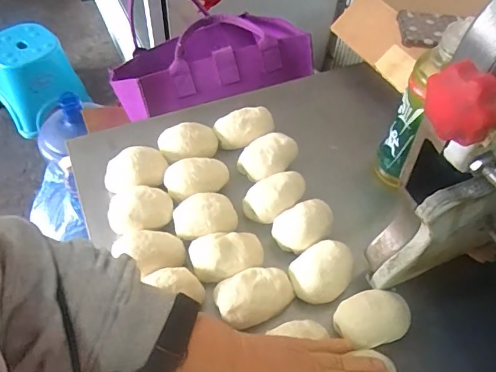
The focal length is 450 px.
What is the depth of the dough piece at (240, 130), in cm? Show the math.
Edge pixels: (218, 139), (271, 113)
Actual size ≈ 8.0 cm
Size in the image = √((271 − 218)² + (139 − 113)²) = 59 px
Distance from the camera = focal length × actual size / size in the image = 450 × 8.0 / 59 = 61.0 cm
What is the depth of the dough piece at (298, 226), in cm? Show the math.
Edge pixels: (276, 242), (330, 208)
Actual size ≈ 7.7 cm
Size in the image = √((330 − 276)² + (242 − 208)²) = 64 px
Distance from the camera = focal length × actual size / size in the image = 450 × 7.7 / 64 = 54.1 cm
